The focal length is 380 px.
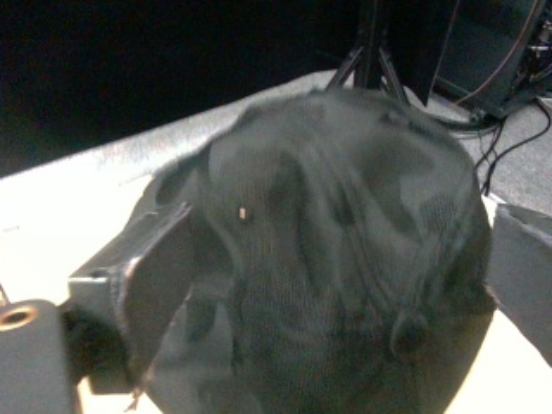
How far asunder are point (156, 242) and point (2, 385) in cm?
3.4

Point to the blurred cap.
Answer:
[333, 233]

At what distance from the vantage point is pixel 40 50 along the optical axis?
804 millimetres

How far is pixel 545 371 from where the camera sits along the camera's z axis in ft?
1.011

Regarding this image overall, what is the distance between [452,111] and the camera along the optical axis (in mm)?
1592

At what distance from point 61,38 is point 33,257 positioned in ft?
1.947

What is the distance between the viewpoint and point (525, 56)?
135.5 cm

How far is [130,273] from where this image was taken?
6.7 centimetres

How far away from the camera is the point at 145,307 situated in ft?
0.242

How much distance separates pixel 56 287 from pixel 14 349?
39.4 centimetres

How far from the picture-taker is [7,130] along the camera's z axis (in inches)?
33.68

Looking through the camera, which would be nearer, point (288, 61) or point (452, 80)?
point (288, 61)

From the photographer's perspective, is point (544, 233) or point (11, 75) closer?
point (544, 233)

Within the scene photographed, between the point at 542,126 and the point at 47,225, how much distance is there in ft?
5.924

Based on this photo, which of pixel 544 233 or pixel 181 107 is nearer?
pixel 544 233

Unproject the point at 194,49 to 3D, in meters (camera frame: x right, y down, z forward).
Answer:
(-0.215, -0.419, 1.008)

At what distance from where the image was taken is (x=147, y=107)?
102.0 centimetres

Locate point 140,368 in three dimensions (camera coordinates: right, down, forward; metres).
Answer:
(-0.025, 0.030, 0.071)
